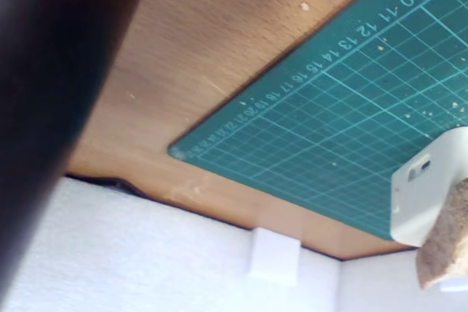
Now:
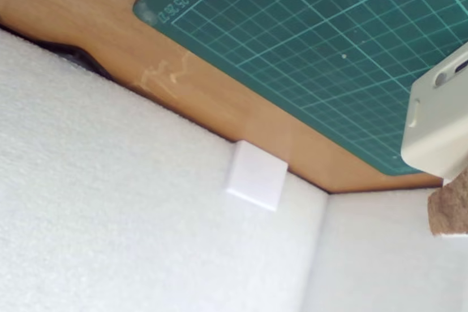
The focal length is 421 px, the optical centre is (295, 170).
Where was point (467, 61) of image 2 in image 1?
[429, 161]
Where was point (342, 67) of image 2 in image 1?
[334, 170]
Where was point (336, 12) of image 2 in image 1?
[323, 139]
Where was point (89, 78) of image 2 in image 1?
[128, 200]
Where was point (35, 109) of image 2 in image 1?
[87, 235]
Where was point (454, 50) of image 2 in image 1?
[417, 153]
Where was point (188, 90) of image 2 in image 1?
[209, 197]
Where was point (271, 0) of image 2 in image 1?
[273, 137]
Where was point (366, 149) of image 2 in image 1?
[365, 223]
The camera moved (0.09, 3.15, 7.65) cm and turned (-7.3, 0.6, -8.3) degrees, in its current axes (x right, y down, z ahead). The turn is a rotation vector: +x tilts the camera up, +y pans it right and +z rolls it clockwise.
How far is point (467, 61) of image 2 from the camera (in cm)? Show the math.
Match in image 1: (429, 161)
Lens distortion: small
Corrected for the turn = (429, 161) rotated by (7.3, -0.6, 8.3) degrees = (429, 127)
Shift in y = 127 - 61 = 66 px
Pixels from centre = 127 - 170 = -43 px
Depth = (focal length * move down - pixels from centre * move ahead) / shift = (421 * 3.15 - (-43) * 7.65) / 66 = (1326.15 - (-328.95)) / 66 = 1655.1 / 66 = 25.1 cm
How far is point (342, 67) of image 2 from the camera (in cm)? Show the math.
Match in image 1: (334, 170)
Lens distortion: small
Corrected for the turn = (334, 170) rotated by (7.3, -0.6, 8.3) degrees = (333, 122)
Shift in y = 122 - 67 = 55 px
Pixels from centre = 122 - 170 = -48 px
Depth = (focal length * move down - pixels from centre * move ahead) / shift = (421 * 3.15 - (-48) * 7.65) / 55 = (1326.15 - (-367.2)) / 55 = 1693.35 / 55 = 30.8 cm
